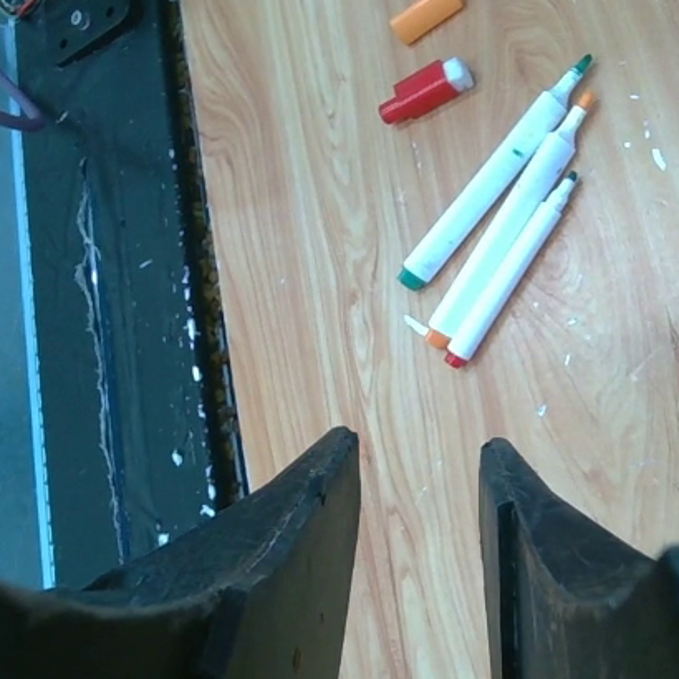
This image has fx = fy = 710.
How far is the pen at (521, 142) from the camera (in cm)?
27.0
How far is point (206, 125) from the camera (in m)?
0.36
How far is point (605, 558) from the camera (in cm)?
8.2
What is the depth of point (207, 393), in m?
0.35
